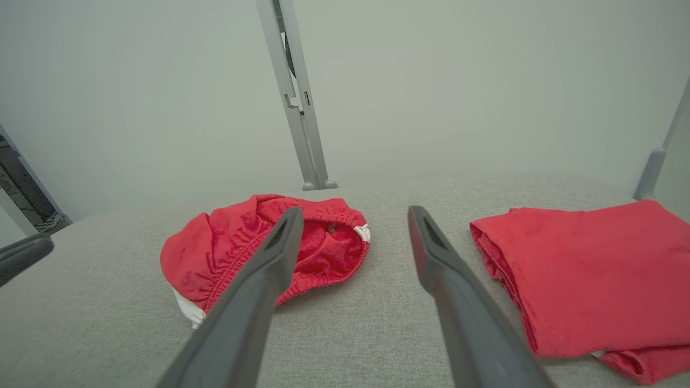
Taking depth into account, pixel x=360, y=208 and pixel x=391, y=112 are 15.8 inches apart.
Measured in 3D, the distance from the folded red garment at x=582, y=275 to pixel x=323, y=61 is 25.5 inches.
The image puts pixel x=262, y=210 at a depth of 11.7 inches.
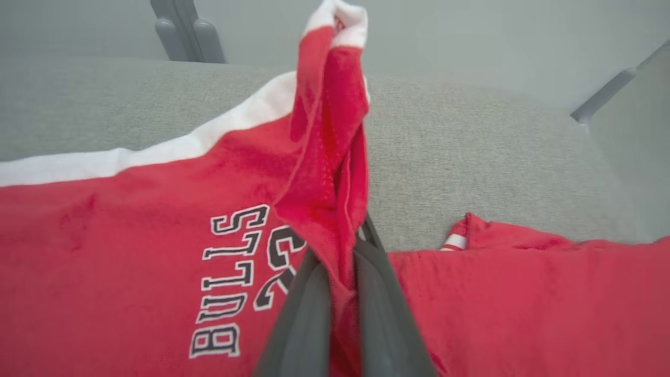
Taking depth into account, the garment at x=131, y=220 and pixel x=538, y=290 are 9.0 inches apart.
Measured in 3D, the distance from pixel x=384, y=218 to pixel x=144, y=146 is 7.1 inches.
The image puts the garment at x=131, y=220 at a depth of 5.4 inches.
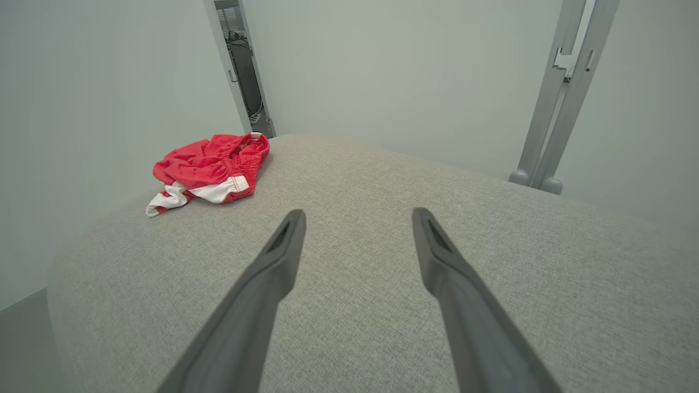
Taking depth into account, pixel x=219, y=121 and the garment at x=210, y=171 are 21.5 inches apart.
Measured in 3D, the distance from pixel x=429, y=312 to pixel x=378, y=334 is 1.8 inches.
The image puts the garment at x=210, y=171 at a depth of 15.3 inches.
